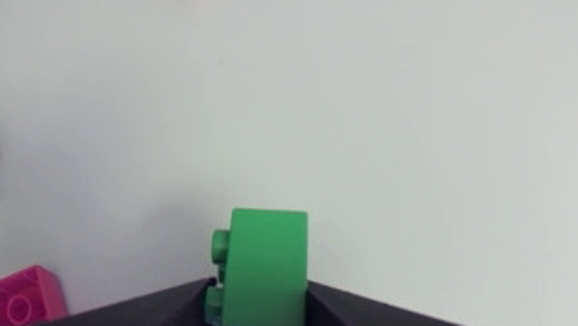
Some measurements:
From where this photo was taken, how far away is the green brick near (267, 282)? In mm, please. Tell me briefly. Around 107 mm.
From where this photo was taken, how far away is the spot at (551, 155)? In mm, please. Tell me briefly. Around 211 mm.
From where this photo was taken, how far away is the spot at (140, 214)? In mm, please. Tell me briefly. Around 188 mm.
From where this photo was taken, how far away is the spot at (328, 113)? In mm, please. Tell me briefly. Around 218 mm.
